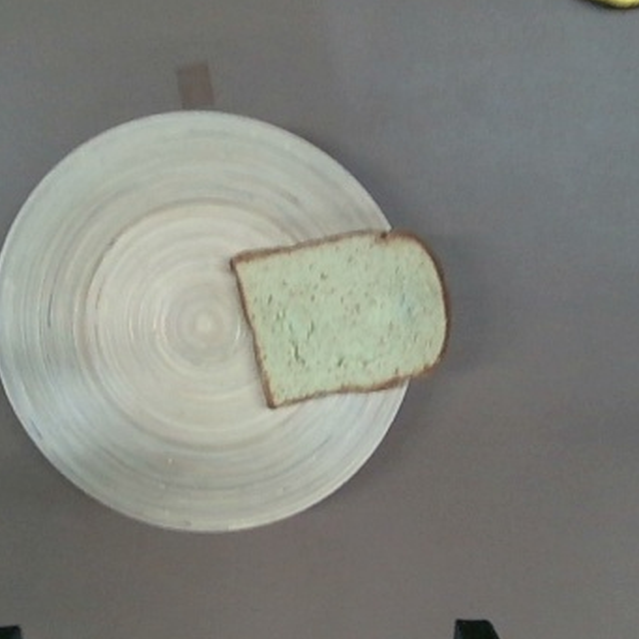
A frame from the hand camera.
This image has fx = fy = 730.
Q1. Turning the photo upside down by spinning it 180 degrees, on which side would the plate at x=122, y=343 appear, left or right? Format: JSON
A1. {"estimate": "right"}

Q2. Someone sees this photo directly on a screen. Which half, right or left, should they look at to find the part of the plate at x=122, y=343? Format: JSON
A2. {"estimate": "left"}

